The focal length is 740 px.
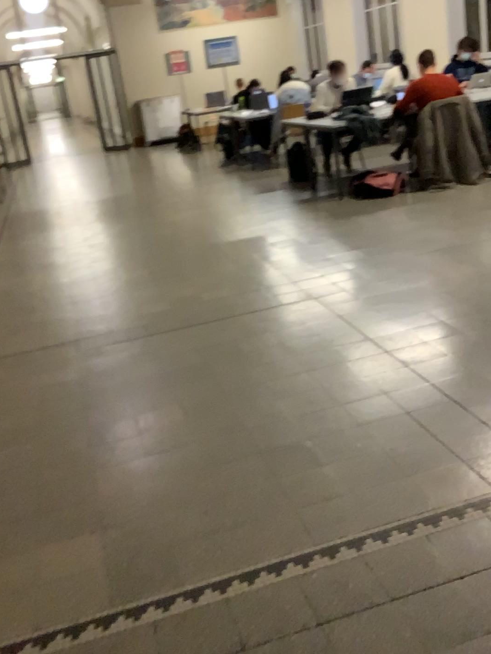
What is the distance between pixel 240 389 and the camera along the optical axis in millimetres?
3348

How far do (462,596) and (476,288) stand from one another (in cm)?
246

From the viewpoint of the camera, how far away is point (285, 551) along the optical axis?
2.19 metres

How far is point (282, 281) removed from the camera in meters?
4.74

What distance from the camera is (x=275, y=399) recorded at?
3194 mm

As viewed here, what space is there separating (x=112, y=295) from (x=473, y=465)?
3.10m

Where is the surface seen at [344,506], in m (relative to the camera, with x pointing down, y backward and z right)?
(0.56, -2.36, 0.31)

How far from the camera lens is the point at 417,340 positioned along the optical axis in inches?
139

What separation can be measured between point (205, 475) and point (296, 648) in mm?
910

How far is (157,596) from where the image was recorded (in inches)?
82.3

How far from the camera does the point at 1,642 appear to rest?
6.61ft

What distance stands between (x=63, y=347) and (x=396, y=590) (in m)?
2.70

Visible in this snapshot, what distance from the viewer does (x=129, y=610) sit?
6.74 ft

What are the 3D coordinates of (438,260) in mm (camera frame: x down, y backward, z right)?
(-419, -4671, 1222)

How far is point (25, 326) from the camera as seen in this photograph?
183 inches

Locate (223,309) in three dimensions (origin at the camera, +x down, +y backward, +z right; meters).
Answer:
(-0.11, -4.43, -0.13)

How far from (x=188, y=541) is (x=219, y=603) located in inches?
12.4

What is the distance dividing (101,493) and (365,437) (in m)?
0.97
